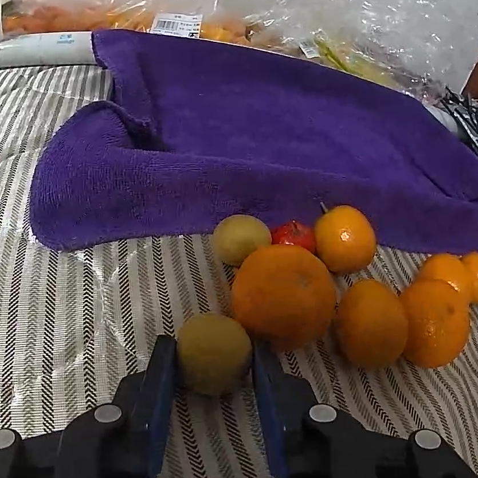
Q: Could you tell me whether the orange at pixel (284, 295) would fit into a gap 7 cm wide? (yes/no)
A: yes
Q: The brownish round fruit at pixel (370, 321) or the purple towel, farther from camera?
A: The purple towel, I'd say.
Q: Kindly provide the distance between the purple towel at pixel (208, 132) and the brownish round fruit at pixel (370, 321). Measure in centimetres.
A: It's about 16.2 cm.
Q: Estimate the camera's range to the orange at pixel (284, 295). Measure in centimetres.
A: About 11.9 cm.
